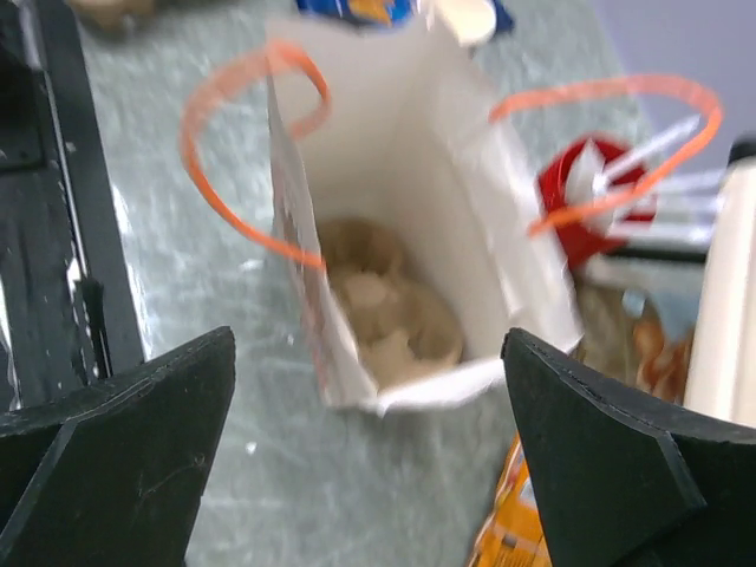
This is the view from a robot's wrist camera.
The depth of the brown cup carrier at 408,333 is 0.41 m.
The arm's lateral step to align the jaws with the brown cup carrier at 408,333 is 0.02 m right.
